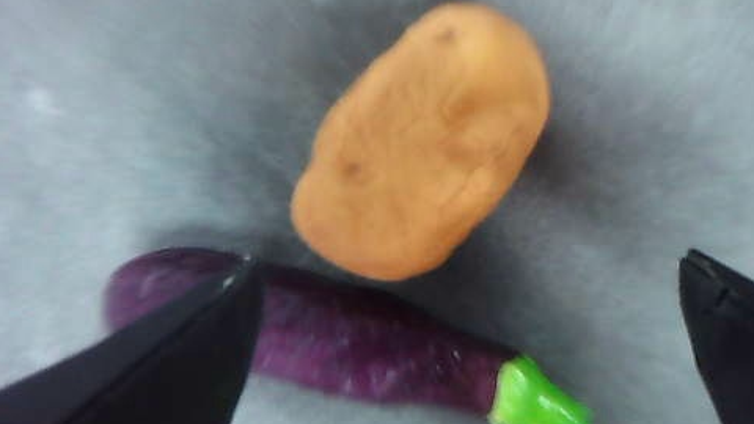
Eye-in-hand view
(1) I want to know the distance between the gripper fingertips and the large brown oval potato @ (424, 140).
Solution: 9 centimeters
